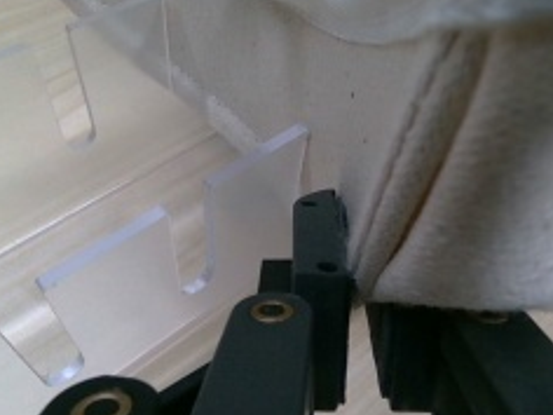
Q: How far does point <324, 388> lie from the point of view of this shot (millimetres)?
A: 85 mm
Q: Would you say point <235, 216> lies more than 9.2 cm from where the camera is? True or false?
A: true
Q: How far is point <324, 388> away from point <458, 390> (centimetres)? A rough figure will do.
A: 2 cm
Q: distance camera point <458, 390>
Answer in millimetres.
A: 75 mm
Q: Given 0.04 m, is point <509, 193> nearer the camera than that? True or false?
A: false
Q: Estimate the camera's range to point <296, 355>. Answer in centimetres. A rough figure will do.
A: 7 cm
